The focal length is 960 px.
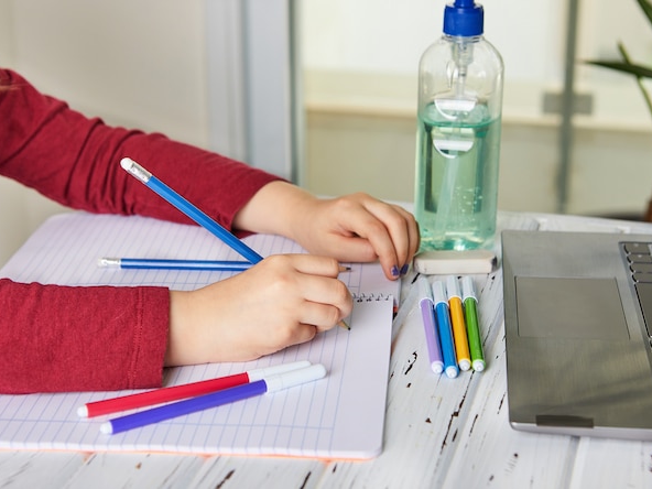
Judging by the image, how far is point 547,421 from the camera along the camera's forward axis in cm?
64

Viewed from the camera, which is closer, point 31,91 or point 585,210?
point 31,91

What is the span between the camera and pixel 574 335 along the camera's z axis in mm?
735

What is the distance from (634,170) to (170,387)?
4.51 ft

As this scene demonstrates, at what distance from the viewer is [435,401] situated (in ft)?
2.23

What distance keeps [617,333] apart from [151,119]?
1155 millimetres

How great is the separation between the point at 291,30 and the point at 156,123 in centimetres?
32

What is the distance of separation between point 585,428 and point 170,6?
125 cm

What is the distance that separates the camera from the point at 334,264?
2.42 feet

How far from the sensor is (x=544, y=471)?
60 cm

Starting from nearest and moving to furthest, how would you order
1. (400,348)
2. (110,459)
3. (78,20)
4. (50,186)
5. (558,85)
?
(110,459) → (400,348) → (50,186) → (78,20) → (558,85)

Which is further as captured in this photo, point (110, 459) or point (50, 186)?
point (50, 186)

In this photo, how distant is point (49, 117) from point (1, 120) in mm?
48

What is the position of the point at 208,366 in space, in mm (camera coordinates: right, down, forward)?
(-88, 91, 718)

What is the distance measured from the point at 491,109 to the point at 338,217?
0.58 feet

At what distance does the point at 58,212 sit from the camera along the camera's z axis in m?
1.59

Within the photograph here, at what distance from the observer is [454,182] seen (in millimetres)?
895

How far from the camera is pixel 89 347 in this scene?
70 cm

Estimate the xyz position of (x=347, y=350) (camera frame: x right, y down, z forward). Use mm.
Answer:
(16, 81, 733)

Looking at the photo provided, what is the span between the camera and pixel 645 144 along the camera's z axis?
1.81 m

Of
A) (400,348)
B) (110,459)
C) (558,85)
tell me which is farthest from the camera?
(558,85)

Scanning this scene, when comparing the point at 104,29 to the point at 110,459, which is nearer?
the point at 110,459

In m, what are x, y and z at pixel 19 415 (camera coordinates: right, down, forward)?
(-0.21, 0.12, 0.67)
